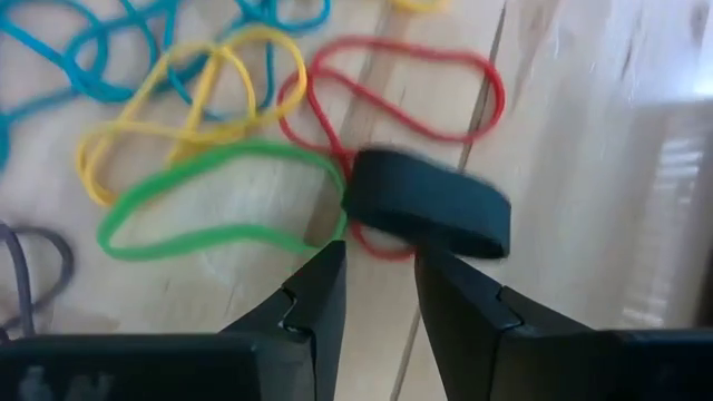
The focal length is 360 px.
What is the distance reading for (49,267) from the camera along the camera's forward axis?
0.349 feet

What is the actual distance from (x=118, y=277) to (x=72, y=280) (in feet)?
0.04

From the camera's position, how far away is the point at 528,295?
0.13 metres

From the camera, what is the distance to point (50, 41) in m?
0.11

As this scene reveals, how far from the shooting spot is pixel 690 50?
150 mm

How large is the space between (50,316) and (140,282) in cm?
2.6

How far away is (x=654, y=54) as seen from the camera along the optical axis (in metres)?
0.15

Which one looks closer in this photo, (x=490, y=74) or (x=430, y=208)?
(x=430, y=208)

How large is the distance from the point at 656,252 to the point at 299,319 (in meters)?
0.15

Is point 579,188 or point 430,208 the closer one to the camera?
point 430,208

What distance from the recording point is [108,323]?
0.11 meters

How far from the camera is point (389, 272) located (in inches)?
4.79

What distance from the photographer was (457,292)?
0.08 m

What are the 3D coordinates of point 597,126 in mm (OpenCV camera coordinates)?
(94, -28, 140)

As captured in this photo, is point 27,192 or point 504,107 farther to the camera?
point 504,107

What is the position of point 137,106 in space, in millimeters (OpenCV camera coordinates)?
(-67, -29, 113)

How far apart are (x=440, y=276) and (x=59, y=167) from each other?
116mm

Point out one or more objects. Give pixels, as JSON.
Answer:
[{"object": "short black band", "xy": [429, 215]}]
